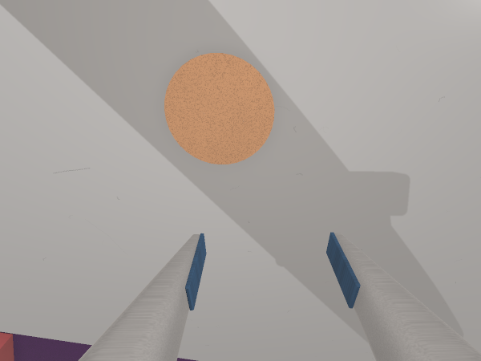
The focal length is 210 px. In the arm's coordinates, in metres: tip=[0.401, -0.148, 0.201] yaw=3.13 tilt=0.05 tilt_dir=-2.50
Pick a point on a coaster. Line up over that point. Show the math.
Coaster: pixel (219, 108)
Spot straight below the gripper: (254, 167)
Offset right in the image ≈ -0.033 m
Offset up in the image ≈ 0.060 m
Image right, in the arm's axes = (cos(yaw), sin(yaw)) = (cos(3.13), sin(3.13)) = (-1.000, 0.012)
Image up, in the arm's axes = (-sin(yaw), cos(yaw)) = (-0.012, -1.000)
Move = offset right × image right + offset up × image up = -0.033 × (-1.000, 0.012) + 0.060 × (-0.012, -1.000) = (0.032, -0.060) m
Target = tip + move = (0.401, -0.148) + (0.032, -0.060) = (0.433, -0.208) m
Distance to move = √(0.032² + (-0.060)²) = 0.068 m
Lined up before the move (within 0.02 m)? 0.068 ≥ 0.02, so no
